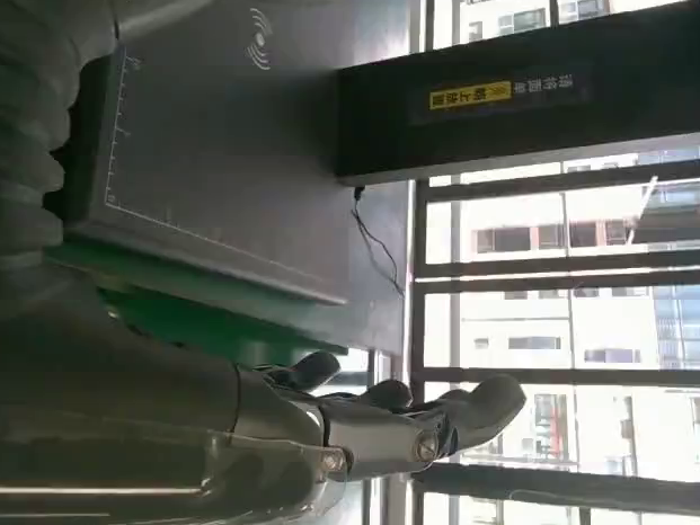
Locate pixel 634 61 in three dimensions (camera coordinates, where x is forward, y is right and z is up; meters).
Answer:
(0.463, 0.285, 0.203)

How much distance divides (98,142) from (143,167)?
35 mm

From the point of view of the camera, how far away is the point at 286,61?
0.513m

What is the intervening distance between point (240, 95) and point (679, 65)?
41.7cm

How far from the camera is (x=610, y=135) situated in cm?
46.8

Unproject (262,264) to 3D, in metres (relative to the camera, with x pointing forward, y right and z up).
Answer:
(0.464, -0.080, -0.002)

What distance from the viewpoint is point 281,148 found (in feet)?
1.637

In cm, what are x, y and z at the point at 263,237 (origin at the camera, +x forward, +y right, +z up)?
(46.8, -8.0, 2.4)

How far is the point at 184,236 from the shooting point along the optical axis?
37.0 centimetres

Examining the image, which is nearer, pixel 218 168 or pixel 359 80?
pixel 218 168

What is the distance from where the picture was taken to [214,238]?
1.321 feet

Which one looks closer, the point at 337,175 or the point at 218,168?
the point at 218,168

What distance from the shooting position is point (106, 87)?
0.309 metres

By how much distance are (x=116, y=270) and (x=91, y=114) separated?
0.327ft

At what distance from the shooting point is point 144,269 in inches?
13.95

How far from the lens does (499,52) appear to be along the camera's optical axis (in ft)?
1.726

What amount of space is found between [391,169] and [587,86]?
229mm

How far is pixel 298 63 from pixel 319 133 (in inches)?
3.17

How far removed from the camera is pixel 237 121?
43.1cm

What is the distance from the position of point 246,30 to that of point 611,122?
1.187 ft

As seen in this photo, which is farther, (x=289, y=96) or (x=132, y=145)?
(x=289, y=96)
